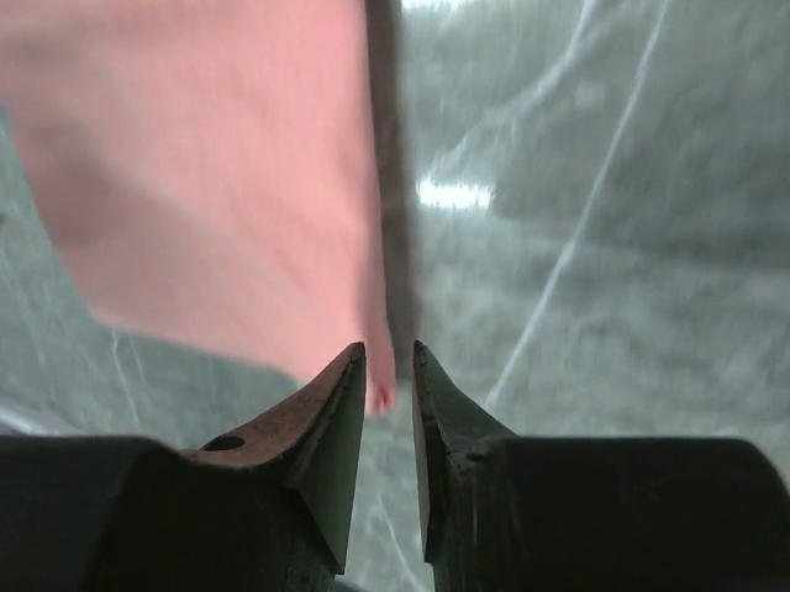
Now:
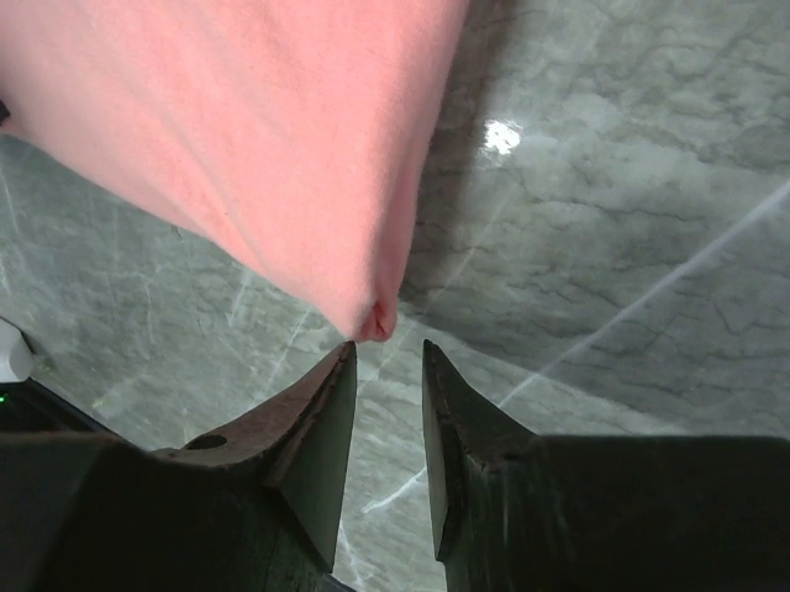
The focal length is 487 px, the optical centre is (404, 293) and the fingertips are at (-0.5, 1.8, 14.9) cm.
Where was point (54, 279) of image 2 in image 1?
[172, 411]
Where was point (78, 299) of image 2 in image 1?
[188, 422]
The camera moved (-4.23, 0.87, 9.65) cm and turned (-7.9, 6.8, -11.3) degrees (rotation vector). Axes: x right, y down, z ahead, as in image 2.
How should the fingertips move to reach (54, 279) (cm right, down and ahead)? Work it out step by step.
Match in image 1: (172, 411)
Lens distortion: small
With the camera's turn undone = (172, 411) rotated by (7.9, -6.8, 11.3) degrees = (88, 292)
Disparity in x = 88 - 54 = 34 px
Pixels from centre = 88 - 404 = -316 px
Depth = (focal length * move right - pixels from centre * move ahead) / disparity = (487 * (-4.23) - (-316) * 9.65) / 34 = (-2060.01 - (-3049.4)) / 34 = 989.39 / 34 = 29.1 cm
Right of the camera ≈ -21.2 cm
Down from the camera ≈ -0.9 cm
From the fingertips = (right, down, depth) - fingertips = (-21.2, -0.9, 29.1) - (-0.5, 1.8, 14.9) = (-20.7, -2.7, 14.2) cm
Between the fingers? no
